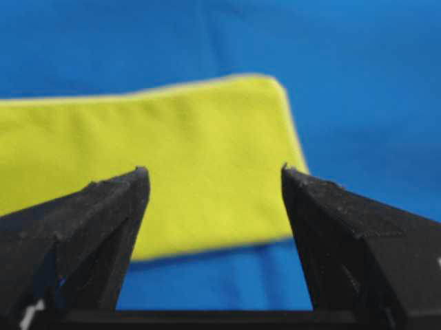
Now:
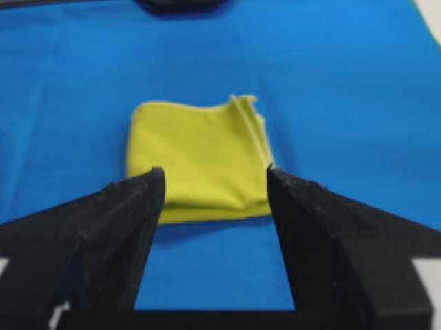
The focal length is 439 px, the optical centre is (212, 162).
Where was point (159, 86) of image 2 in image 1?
[81, 44]
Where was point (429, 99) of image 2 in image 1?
[423, 69]
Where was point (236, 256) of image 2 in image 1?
[180, 305]
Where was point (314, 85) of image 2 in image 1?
[283, 46]
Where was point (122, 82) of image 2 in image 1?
[32, 36]
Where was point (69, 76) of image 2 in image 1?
out of view
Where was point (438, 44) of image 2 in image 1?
out of view
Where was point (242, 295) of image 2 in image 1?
out of view
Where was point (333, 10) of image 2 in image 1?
out of view
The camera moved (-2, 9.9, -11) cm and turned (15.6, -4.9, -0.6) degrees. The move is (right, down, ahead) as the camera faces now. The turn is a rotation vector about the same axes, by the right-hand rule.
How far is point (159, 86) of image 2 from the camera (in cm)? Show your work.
Same point in image 1: (81, 44)
Lens distortion: small
With the camera's turn undone = (81, 44) rotated by (-15.6, 4.9, 0.6) degrees = (125, 166)
Parallax in y = 166 − 86 = 80 px
Pixels from centre = 166 − 162 = 4 px
Depth = (focal length × move down − pixels from centre × move ahead) ÷ parallax = (439 × 9.9 − 4 × (-11)) ÷ 80 = (4346.1 − (-44)) ÷ 80 = 4390.1 ÷ 80 = 54.9 cm
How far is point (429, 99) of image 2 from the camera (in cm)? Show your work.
Same point in image 1: (423, 69)
Lens distortion: small
With the camera's turn undone = (423, 69) rotated by (-15.6, 4.9, 0.6) degrees = (467, 191)
Parallax in y = 191 − 99 = 92 px
Pixels from centre = 191 − 162 = 29 px
Depth = (focal length × move down − pixels from centre × move ahead) ÷ parallax = (439 × 9.9 − 29 × (-11)) ÷ 92 = (4346.1 − (-319)) ÷ 92 = 4665.1 ÷ 92 = 50.7 cm
